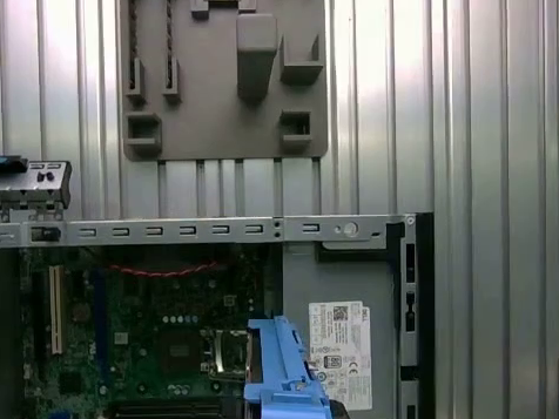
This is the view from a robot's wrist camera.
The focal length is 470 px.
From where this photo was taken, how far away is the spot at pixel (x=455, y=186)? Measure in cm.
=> About 49.9 centimeters.
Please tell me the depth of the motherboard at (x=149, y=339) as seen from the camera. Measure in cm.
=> Roughly 45.0 centimeters.
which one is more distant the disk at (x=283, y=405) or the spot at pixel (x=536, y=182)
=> The spot at pixel (x=536, y=182) lies farther out.
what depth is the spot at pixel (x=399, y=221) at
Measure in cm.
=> Looks like 32.0 centimeters.
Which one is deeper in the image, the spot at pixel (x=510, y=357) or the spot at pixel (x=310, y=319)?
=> The spot at pixel (x=510, y=357) is farther.
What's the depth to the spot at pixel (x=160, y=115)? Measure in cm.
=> 47.0 centimeters or so.
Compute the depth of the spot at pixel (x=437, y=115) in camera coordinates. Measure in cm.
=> Around 50.1 centimeters.
